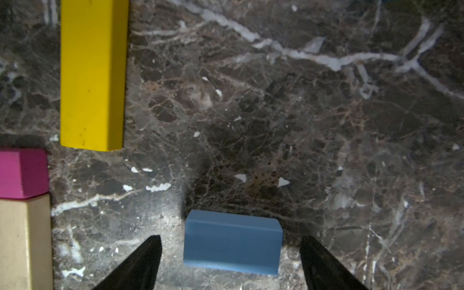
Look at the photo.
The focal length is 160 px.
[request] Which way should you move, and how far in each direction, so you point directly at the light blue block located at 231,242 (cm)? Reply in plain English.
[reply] 0.0 cm right and 0.3 cm down in the end effector's frame.
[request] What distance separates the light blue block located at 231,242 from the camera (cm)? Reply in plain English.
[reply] About 9.8 cm.
